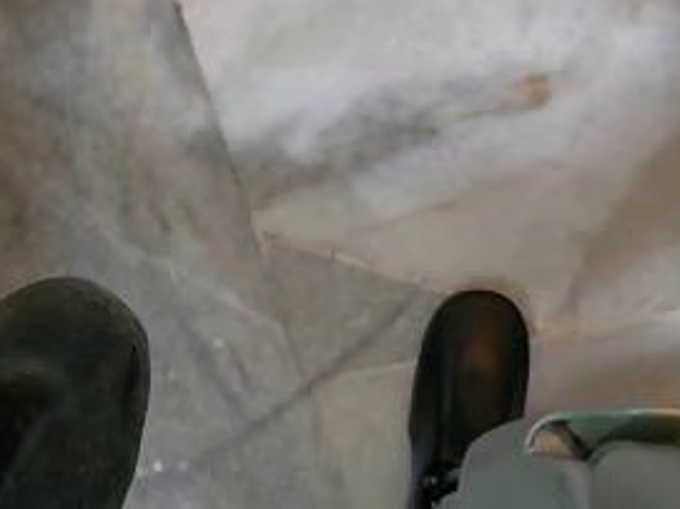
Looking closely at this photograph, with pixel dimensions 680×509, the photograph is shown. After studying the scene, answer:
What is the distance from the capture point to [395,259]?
0.65 metres

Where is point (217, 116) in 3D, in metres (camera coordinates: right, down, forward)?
(-0.076, -0.087, 0.652)

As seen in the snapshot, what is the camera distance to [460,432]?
23.75 inches

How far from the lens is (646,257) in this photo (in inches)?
25.42

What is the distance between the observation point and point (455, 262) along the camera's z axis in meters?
0.65

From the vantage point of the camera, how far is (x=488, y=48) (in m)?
0.65

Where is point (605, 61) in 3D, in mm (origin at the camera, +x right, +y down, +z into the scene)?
(171, -124, 647)

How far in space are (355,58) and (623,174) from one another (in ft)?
0.61

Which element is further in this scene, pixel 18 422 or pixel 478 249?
pixel 478 249

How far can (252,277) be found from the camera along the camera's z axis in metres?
0.65

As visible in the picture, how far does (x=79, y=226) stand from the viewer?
2.148ft

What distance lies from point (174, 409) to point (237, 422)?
40 mm

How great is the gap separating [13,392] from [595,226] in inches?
23.63

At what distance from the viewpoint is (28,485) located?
73 millimetres

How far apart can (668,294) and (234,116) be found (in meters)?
0.30

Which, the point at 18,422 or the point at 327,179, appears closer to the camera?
the point at 18,422

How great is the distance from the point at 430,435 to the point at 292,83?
0.24 meters

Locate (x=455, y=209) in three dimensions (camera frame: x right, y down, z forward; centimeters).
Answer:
(7.4, -2.8, 64.8)

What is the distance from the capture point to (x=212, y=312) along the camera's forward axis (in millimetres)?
651

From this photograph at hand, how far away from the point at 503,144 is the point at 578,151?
49 millimetres

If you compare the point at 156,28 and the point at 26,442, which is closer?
the point at 26,442
